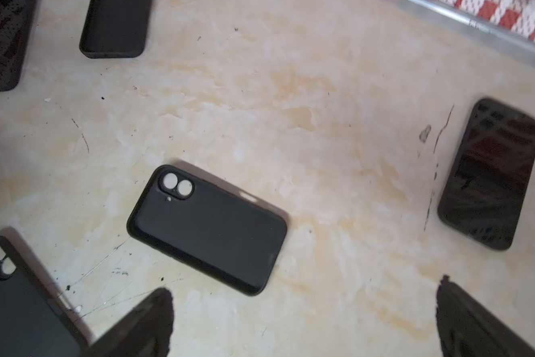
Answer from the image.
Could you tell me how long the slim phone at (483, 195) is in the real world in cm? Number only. 14.9
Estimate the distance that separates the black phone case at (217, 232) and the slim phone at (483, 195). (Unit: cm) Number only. 27.4
